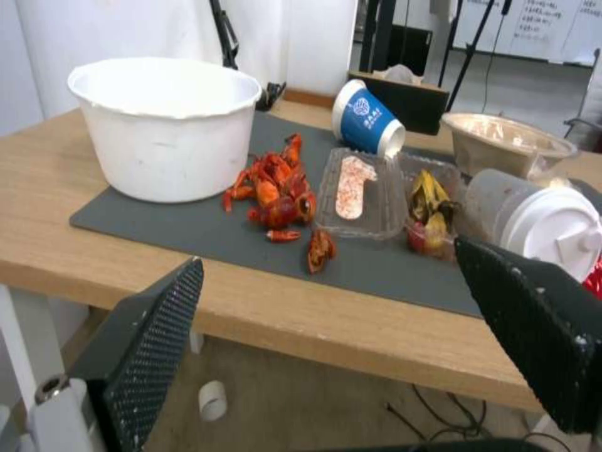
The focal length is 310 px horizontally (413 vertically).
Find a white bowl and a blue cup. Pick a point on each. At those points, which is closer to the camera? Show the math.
White bowl: pixel (170, 121), depth ≈ 28.4 cm
Blue cup: pixel (364, 123), depth ≈ 49.1 cm
Compare the depths: 28.4 < 49.1
Answer: white bowl
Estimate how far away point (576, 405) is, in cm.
6.8
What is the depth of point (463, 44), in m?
2.226
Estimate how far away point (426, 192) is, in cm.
39.4
